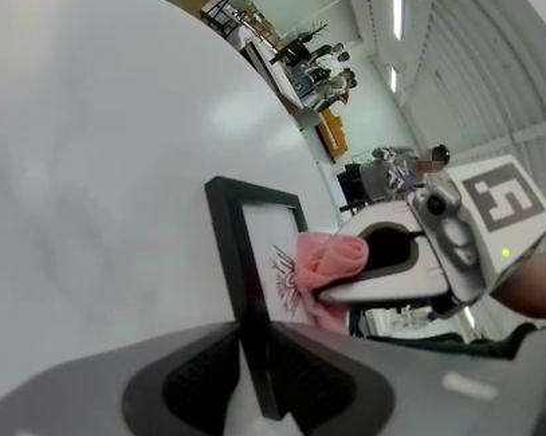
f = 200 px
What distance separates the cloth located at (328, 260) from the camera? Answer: 13.8 cm
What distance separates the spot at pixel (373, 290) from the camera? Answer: 13.8 cm
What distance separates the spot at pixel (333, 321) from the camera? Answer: 15.6 cm
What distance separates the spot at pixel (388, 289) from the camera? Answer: 13.6 cm
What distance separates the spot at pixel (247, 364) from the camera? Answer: 11.8 cm
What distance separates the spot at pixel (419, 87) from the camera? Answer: 349.6 cm
